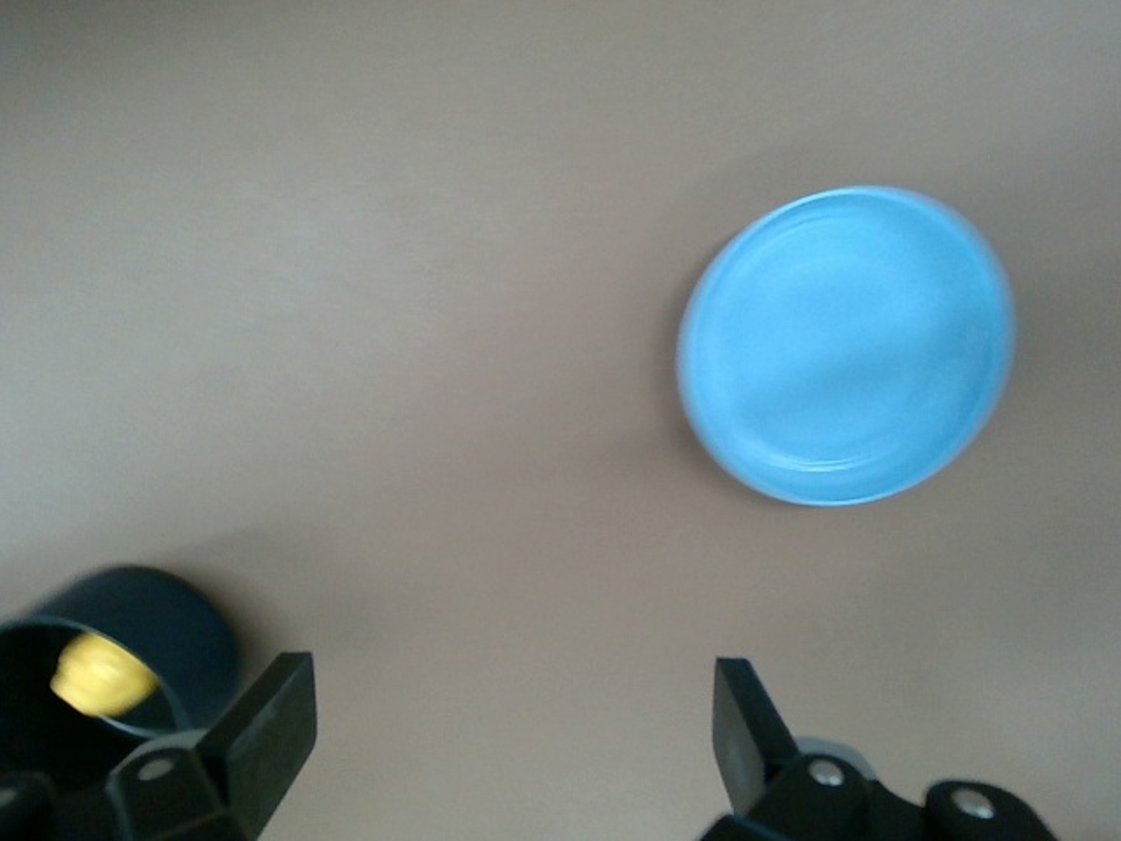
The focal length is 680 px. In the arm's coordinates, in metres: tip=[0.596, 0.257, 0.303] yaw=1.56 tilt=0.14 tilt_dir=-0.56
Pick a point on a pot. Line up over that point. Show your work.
Pot: at (165, 631)
Spot straight below the gripper: (576, 406)
Gap right in the picture ≈ -0.283 m
Gap up in the picture ≈ -0.150 m
Picture right, in the arm's axes = (cos(yaw), sin(yaw)) = (cos(1.56), sin(1.56)) = (0.011, 1.000)
Picture up, in the arm's axes = (-sin(yaw), cos(yaw)) = (-1.000, 0.011)
Move = gap right × picture right + gap up × picture up = -0.283 × (0.011, 1.000) + (-0.150) × (-1.000, 0.011) = (0.147, -0.285) m
Goal = tip + move = (0.596, 0.257) + (0.147, -0.285) = (0.743, -0.028) m
Length of the move = √(0.147² + (-0.285)²) = 0.321 m
Lined up already (within 0.02 m)? 0.321 ≥ 0.02, so no
